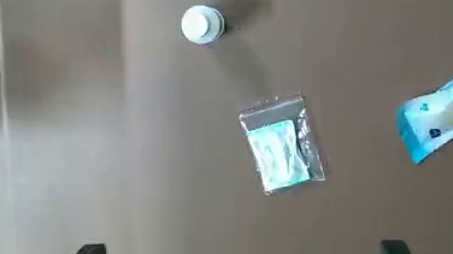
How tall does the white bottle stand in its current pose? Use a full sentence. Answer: The white bottle stands 91 mm high.
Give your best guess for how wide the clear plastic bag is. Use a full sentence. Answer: The span of the clear plastic bag from edge to edge is 88 mm.
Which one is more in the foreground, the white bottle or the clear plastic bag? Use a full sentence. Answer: Weighing the white bottle against the clear plastic bag for camera distance, the nearer is the white bottle.
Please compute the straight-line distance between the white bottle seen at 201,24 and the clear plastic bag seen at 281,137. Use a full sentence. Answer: The vector from the white bottle seen at 201,24 to the clear plastic bag seen at 281,137 has a length of 200 mm.
